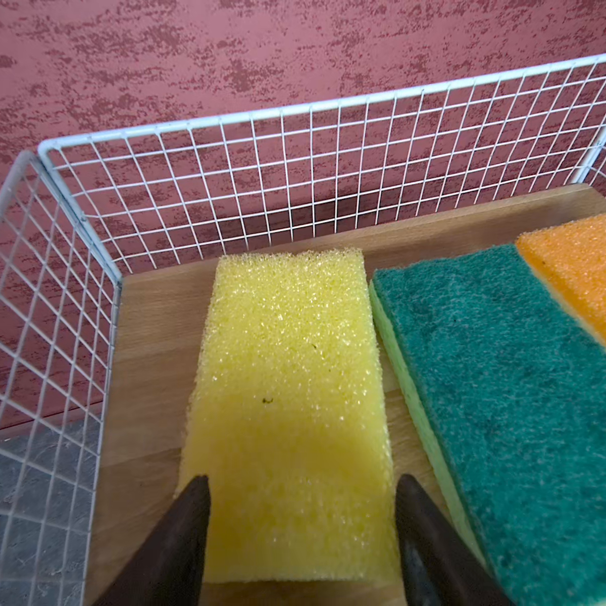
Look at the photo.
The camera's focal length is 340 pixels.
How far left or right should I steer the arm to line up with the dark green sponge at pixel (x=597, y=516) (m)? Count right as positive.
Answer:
0.083
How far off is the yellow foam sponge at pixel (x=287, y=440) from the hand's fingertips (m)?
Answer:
0.016
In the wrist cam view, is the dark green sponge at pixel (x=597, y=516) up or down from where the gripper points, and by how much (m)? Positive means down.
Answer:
0.005
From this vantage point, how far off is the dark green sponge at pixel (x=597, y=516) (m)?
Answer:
0.095
